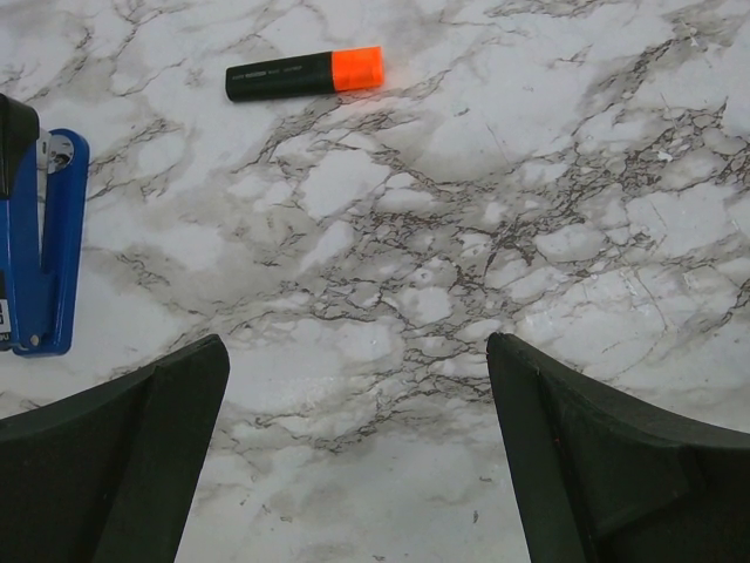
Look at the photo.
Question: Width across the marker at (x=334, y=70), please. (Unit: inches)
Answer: Around 0.9 inches.

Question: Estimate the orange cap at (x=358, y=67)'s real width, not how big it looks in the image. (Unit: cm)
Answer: Around 3.2 centimetres.

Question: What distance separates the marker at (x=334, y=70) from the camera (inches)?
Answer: Around 11.6 inches.

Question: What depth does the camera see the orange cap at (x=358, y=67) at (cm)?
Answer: Around 29.4 centimetres.

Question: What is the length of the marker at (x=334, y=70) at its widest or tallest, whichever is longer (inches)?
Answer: Around 4.1 inches.

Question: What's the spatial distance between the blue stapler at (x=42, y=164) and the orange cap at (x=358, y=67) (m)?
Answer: Around 0.207 metres.

